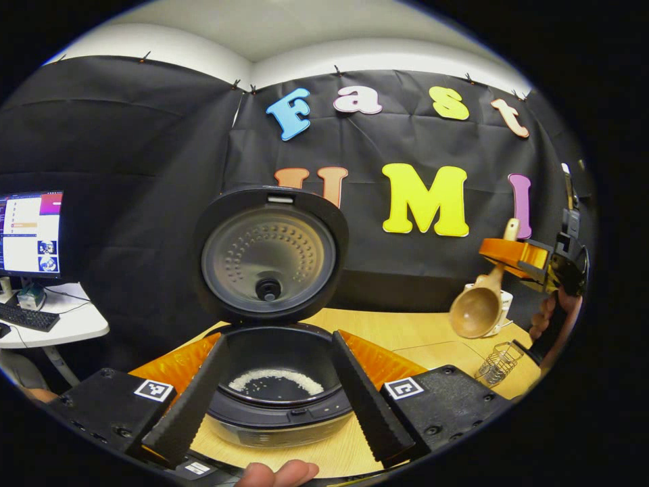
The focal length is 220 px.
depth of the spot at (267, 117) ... 89 cm
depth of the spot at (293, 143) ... 87 cm
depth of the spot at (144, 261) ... 64 cm
